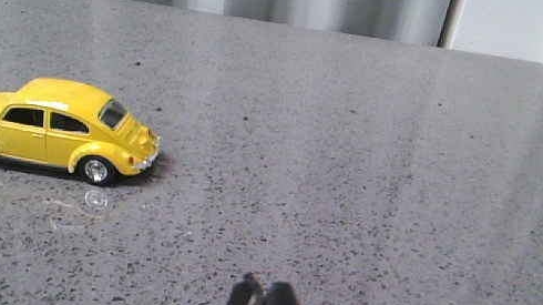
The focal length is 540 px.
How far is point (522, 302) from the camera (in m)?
0.244
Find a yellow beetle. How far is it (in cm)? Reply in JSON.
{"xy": [62, 123], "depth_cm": 26.7}
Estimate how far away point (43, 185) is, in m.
0.271
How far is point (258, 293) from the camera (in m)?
0.106
